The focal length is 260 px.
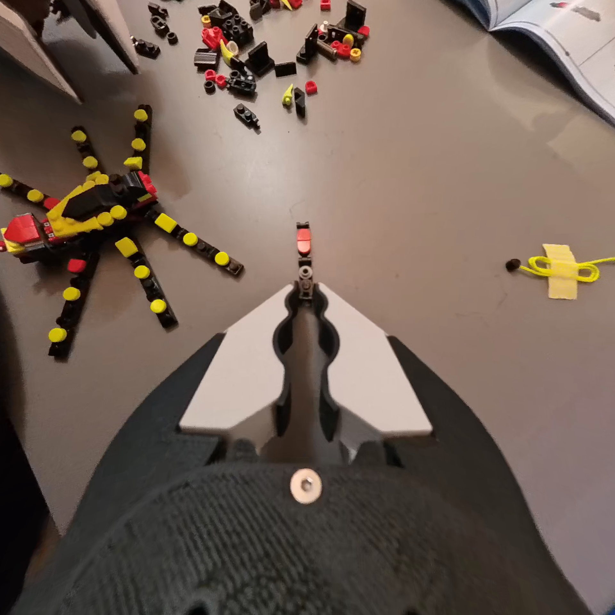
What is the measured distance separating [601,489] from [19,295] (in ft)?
1.12

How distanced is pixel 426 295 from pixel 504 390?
6.6 centimetres

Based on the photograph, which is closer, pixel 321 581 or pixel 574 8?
pixel 321 581

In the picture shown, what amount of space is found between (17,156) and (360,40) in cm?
25.7

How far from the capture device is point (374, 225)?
16.5 cm

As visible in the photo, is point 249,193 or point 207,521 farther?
point 249,193

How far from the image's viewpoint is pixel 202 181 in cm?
17.4

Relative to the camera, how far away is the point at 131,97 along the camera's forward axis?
0.19 metres

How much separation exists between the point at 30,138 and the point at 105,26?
11.4 centimetres

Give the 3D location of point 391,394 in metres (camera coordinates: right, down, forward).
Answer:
(0.024, 0.024, 0.072)

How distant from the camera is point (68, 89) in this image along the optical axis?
126 millimetres

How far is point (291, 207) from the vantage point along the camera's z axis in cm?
16.9

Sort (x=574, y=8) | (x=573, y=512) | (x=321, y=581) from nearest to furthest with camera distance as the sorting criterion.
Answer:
(x=321, y=581) < (x=573, y=512) < (x=574, y=8)

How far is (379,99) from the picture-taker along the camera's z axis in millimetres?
186

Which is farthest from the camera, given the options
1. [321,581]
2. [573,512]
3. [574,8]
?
[574,8]

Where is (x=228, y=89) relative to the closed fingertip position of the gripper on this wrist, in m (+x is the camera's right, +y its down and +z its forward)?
(-0.058, -0.145, 0.037)

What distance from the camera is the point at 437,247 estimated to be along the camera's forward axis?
161 millimetres

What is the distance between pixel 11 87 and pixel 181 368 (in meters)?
0.28

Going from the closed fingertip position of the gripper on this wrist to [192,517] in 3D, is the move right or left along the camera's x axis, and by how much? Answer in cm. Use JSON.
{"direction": "left", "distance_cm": 2.0}

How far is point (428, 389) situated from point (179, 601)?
2.66 inches

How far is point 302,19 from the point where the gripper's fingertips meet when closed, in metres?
0.22

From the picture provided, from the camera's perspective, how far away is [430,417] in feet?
0.22

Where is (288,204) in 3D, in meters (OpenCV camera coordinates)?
(-0.013, -0.068, 0.170)

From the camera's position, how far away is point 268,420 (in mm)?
69

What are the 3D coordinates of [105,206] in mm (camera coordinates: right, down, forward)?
(-115, -57, 147)

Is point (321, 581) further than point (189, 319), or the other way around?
point (189, 319)

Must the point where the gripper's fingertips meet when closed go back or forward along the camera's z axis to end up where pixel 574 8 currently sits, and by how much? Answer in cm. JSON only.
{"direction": "forward", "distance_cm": 3.0}
